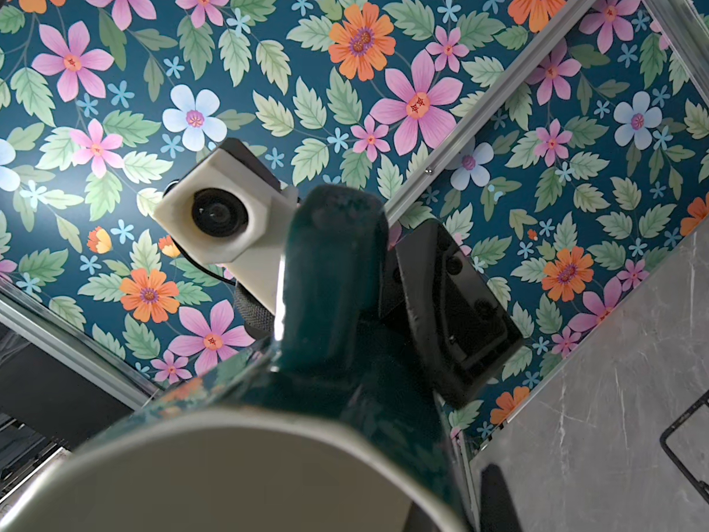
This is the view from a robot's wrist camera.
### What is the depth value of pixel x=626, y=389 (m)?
Approximately 0.475 metres.

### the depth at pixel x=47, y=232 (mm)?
Approximately 759 millimetres.

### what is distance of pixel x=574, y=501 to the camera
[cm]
Approximately 44.8 centimetres.

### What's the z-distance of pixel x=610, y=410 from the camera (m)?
Approximately 0.478 metres.

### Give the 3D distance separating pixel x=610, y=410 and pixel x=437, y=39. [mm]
Approximately 565 millimetres.

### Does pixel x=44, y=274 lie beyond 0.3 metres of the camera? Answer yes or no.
Yes.

